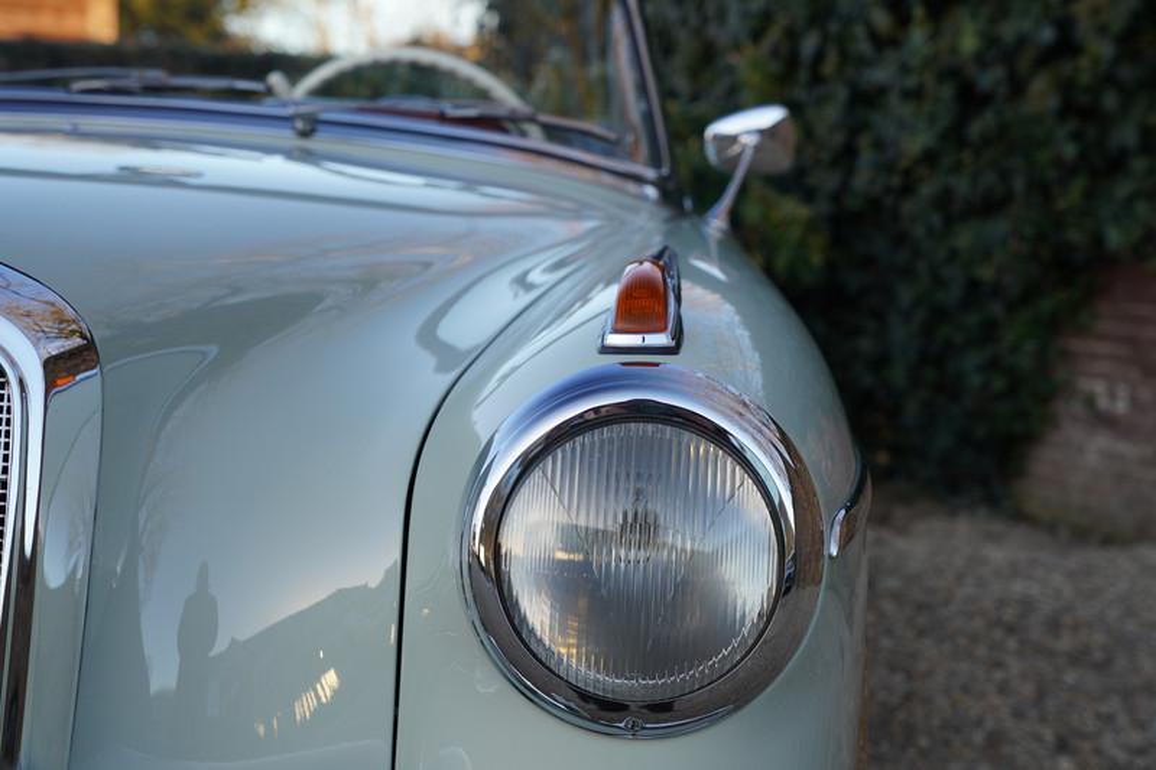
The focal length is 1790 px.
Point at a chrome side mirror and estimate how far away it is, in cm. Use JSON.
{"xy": [747, 150], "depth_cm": 191.8}
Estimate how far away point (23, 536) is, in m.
1.188
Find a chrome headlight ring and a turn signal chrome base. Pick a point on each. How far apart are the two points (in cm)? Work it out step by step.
Chrome headlight ring: at (691, 416), depth ≈ 115.1 cm
Turn signal chrome base: at (646, 308), depth ≈ 124.2 cm
Gap across the image ≈ 7.8 cm
Depth gap = 124.2 - 115.1 = 9.1 cm
Total distance = √(gap across the image² + depth gap²) = √(7.8² + 9.1²) = 12.0 cm
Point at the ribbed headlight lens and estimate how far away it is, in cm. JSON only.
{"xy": [639, 561], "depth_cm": 114.9}
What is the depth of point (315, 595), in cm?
118.9
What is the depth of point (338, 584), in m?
1.190
